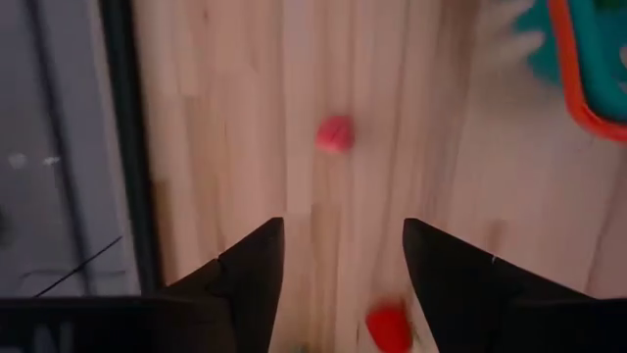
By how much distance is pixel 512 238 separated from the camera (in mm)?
262

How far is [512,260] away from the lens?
26.7cm

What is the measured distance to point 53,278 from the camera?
1.468m

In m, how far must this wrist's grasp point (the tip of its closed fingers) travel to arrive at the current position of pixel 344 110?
0.168

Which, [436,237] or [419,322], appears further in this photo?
[419,322]

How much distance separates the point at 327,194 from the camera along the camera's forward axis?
279 millimetres

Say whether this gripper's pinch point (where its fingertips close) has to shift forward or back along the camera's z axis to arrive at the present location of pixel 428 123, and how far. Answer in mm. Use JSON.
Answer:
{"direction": "forward", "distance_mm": 141}

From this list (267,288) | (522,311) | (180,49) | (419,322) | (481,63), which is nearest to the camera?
(522,311)

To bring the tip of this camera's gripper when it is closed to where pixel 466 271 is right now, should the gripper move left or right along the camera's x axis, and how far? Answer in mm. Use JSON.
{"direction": "right", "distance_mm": 23}

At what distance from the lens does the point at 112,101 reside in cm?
27.5

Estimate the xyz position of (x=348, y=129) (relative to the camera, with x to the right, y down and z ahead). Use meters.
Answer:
(0.026, -0.040, 0.254)

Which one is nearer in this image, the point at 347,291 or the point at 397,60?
the point at 397,60

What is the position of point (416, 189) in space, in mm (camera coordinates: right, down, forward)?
(84, 8, 265)

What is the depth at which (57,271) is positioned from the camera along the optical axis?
1452 mm

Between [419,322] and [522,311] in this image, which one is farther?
[419,322]

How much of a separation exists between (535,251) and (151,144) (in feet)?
1.151

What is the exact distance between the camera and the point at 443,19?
0.757ft

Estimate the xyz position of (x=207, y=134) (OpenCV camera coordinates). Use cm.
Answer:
(-9.7, -4.0, 28.3)

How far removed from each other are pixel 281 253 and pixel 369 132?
18.2 centimetres

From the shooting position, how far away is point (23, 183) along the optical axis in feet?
4.459

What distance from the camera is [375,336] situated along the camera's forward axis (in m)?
0.284

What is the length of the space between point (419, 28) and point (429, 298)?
212 millimetres

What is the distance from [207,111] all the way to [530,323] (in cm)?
27.4

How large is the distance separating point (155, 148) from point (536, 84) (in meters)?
0.322

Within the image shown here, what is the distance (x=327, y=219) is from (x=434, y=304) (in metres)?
0.200

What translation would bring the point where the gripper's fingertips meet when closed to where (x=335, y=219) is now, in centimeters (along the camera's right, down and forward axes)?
(0.7, 1.6, 17.4)

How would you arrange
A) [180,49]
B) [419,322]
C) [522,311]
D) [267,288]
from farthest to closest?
[419,322] > [180,49] > [267,288] > [522,311]
